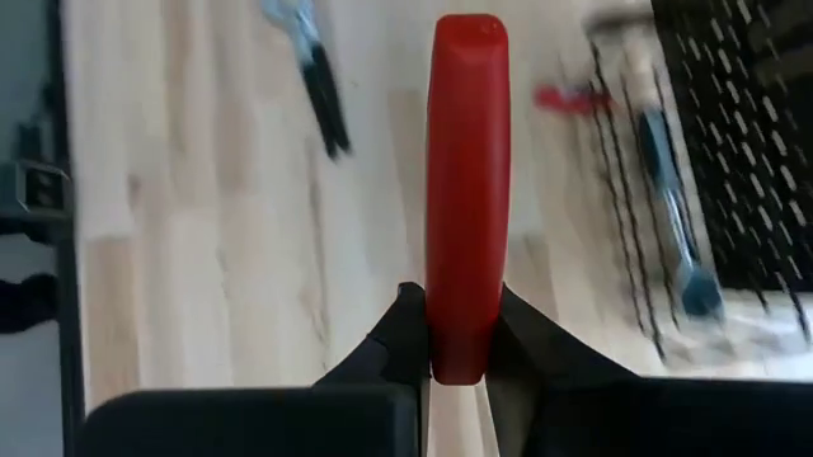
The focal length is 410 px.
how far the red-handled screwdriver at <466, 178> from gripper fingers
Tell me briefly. My estimate: 2 inches.
